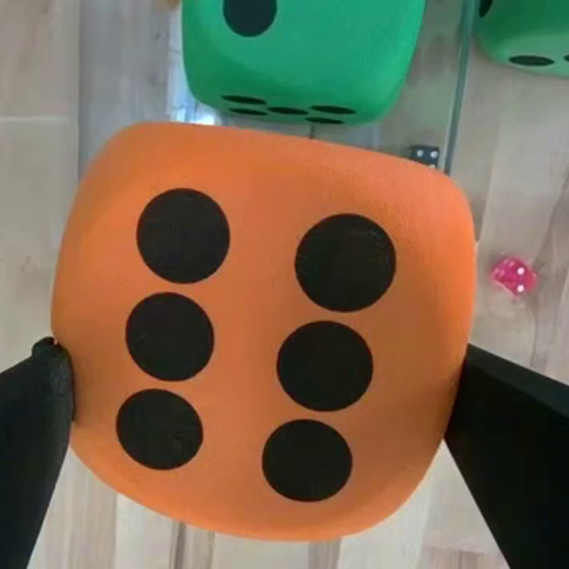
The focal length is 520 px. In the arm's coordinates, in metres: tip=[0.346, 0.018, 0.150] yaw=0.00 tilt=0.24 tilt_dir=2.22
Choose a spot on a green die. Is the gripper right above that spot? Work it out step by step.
Green die: pixel (291, 60)
Spot straight below the gripper: (264, 372)
Error right in the picture ≈ 0.003 m
Error up in the picture ≈ 0.080 m
Picture right, in the arm's axes = (cos(yaw), sin(yaw)) = (cos(0.00), sin(0.00)) = (1.000, 0.000)
Picture up, in the arm's axes = (-sin(yaw), cos(yaw)) = (0.000, 1.000)
Move = error right × picture right + error up × picture up = 0.003 × (1.000, 0.000) + 0.080 × (0.000, 1.000) = (0.003, 0.080) m
Goal = tip + move = (0.346, 0.018) + (0.003, 0.080) = (0.349, 0.098) m
Length of the move = √(0.003² + 0.080²) = 0.080 m
Lined up (within 0.02 m)? 0.080 ≥ 0.02, so no
